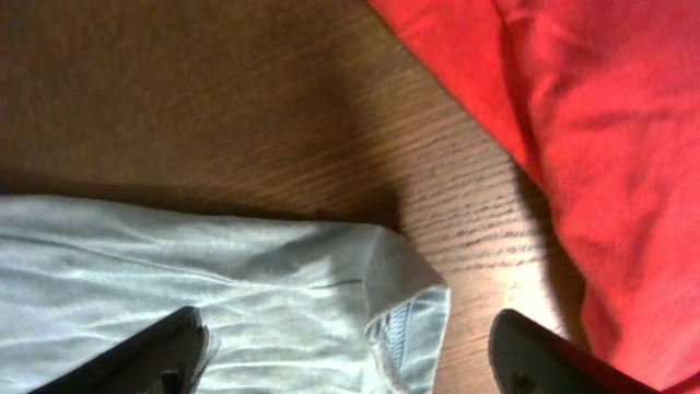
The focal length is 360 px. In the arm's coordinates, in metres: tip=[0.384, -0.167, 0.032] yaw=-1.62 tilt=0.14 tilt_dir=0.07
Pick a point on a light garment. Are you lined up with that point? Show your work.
Light garment: pixel (319, 296)
Going straight down, the gripper lands at: (348, 259)
Offset right in the picture ~ -0.011 m
Offset up in the picture ~ -0.017 m
Picture right, in the arm's axes = (cos(yaw), sin(yaw)) = (cos(-1.62), sin(-1.62)) = (-0.049, -0.999)
Picture up, in the arm's axes = (-sin(yaw), cos(yaw)) = (0.999, -0.049)
Move = offset right * picture right + offset up * picture up = -0.011 * (-0.049, -0.999) + (-0.017) * (0.999, -0.049) = (-0.016, 0.012) m
Target = tip + move = (0.384, -0.167) + (-0.016, 0.012) = (0.368, -0.155) m
Length of the move = sqrt((-0.016)**2 + 0.012**2) = 0.02000 m
Lined up (within 0.02 m)? 0.02000 >= 0.02, so no
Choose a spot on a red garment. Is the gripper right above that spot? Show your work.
Red garment: pixel (572, 72)
Going straight down, the gripper lands at: (348, 259)
Offset right in the picture ~ 0.061 m
Offset up in the picture ~ 0.066 m
Picture right, in the arm's axes = (cos(yaw), sin(yaw)) = (cos(-1.62), sin(-1.62)) = (-0.049, -0.999)
Picture up, in the arm's axes = (-sin(yaw), cos(yaw)) = (0.999, -0.049)
Move = offset right * picture right + offset up * picture up = 0.061 * (-0.049, -0.999) + 0.066 * (0.999, -0.049) = (0.063, -0.064) m
Target = tip + move = (0.384, -0.167) + (0.063, -0.064) = (0.447, -0.231) m
Length of the move = sqrt(0.063**2 + (-0.064)**2) = 0.090 m
Lined up (within 0.02 m)? 0.090 >= 0.02, so no
